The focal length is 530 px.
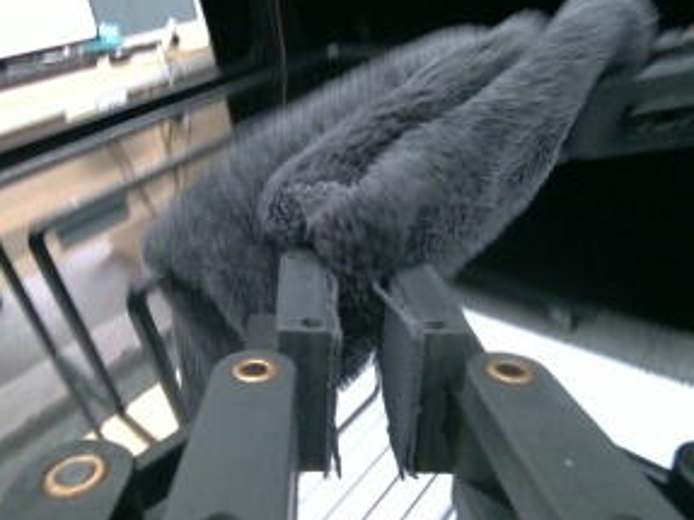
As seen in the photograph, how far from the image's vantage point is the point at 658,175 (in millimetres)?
1108

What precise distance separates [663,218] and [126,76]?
1303mm

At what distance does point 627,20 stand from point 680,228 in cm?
115.4

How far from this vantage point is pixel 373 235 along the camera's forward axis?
0.101 m

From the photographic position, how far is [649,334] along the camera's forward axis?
4.431 feet

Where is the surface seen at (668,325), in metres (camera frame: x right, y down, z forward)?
(0.747, 0.153, 1.295)

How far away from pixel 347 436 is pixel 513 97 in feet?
1.037

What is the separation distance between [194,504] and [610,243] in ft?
4.409

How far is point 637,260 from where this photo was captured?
4.041 ft

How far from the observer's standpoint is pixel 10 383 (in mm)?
1419

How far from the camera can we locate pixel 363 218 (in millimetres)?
101

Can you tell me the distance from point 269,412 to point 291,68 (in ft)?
4.317

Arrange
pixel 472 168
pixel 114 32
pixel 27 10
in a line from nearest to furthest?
pixel 472 168 → pixel 27 10 → pixel 114 32

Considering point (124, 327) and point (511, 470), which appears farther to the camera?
point (124, 327)

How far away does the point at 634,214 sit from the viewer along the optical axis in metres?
1.176

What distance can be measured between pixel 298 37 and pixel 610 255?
0.903 m

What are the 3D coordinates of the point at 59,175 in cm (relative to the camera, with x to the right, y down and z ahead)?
(-73.1, -21.5, 126.6)

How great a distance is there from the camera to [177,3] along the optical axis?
484.9 cm

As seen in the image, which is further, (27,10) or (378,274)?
(27,10)

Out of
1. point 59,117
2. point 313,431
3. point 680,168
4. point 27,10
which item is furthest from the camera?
point 27,10

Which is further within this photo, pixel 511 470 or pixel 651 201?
pixel 651 201

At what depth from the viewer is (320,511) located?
1.133 feet

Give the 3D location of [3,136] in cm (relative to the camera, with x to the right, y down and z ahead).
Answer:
(-78.2, -28.1, 112.1)
